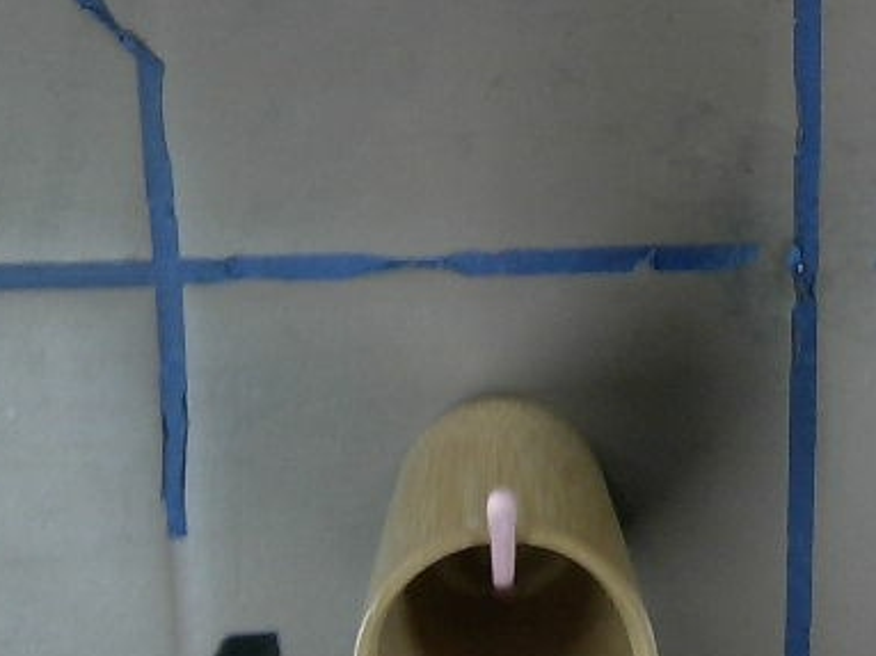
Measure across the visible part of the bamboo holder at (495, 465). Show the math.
Actual size ≈ 7.3 cm
Opposite edges: (364, 608), (643, 608)
Size in the image = 643 - 364 = 279 px
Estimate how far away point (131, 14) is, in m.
0.376
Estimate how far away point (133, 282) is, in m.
0.390
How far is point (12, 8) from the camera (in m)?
0.375
